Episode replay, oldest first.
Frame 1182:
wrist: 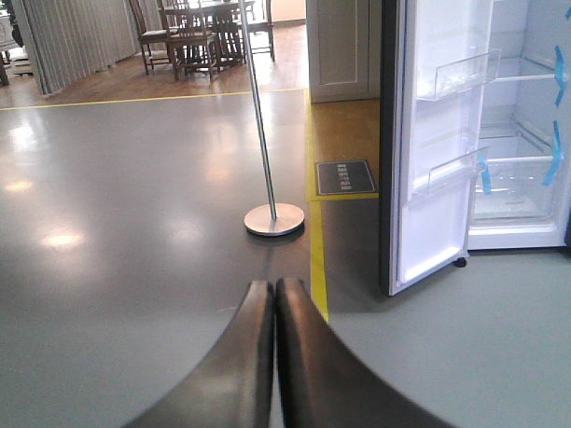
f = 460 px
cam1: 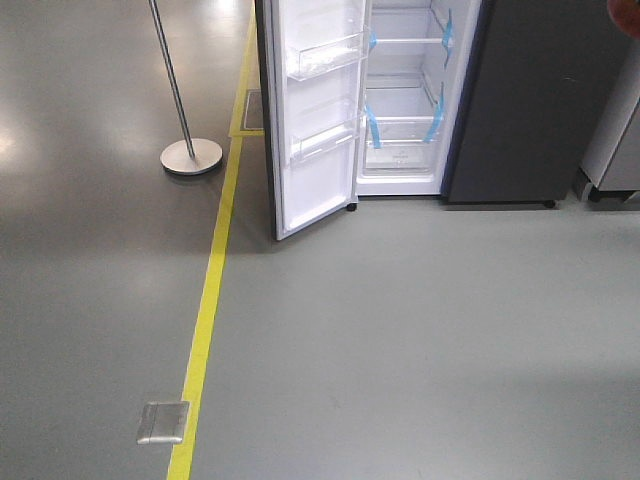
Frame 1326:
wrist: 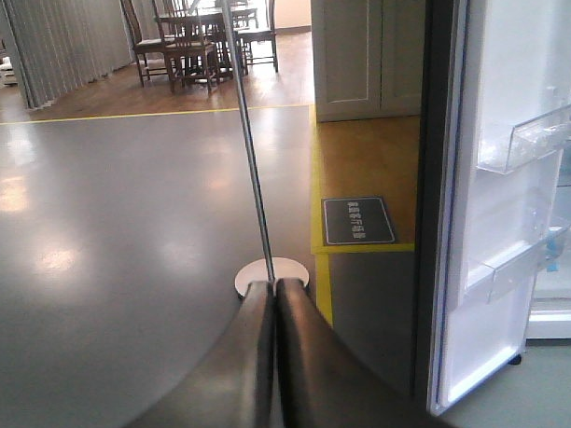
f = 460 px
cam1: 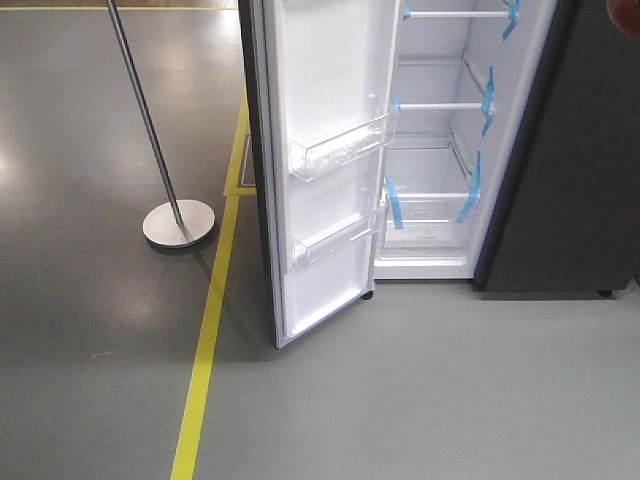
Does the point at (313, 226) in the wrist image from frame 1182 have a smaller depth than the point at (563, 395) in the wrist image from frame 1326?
No
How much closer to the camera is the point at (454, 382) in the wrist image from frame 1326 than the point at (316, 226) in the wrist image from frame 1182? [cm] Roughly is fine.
92
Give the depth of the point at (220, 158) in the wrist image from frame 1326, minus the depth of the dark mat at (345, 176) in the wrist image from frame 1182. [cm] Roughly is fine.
51
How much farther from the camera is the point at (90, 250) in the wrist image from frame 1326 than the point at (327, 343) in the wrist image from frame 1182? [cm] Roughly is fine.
199
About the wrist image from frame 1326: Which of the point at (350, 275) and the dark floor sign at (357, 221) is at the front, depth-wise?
point at (350, 275)
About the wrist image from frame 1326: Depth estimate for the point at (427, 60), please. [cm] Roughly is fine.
77
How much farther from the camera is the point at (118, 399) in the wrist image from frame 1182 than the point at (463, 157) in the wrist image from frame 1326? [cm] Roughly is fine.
48
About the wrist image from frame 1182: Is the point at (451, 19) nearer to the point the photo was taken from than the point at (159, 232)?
Yes
